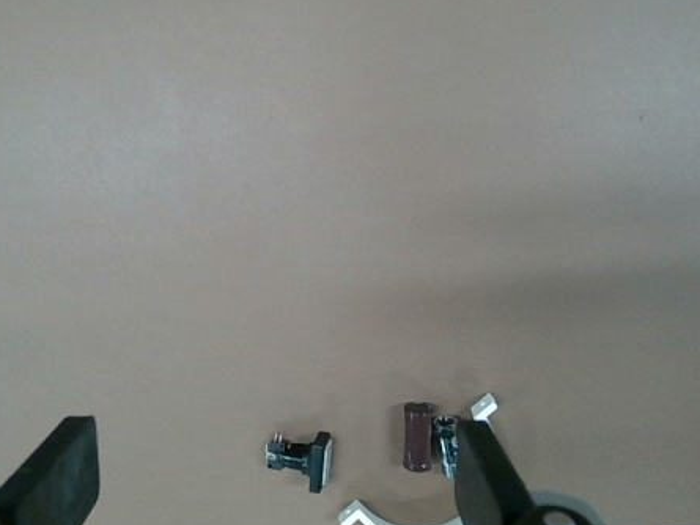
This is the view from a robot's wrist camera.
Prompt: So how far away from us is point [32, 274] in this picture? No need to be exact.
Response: 608 mm.

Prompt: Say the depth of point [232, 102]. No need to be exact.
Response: Approximately 584 mm.

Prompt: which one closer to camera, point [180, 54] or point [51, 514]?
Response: Point [51, 514] is nearer the lens.

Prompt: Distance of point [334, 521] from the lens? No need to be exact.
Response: About 652 mm.

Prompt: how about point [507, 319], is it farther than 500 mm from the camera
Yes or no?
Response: Yes.

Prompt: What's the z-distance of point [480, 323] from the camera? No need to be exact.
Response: The depth is 619 mm.

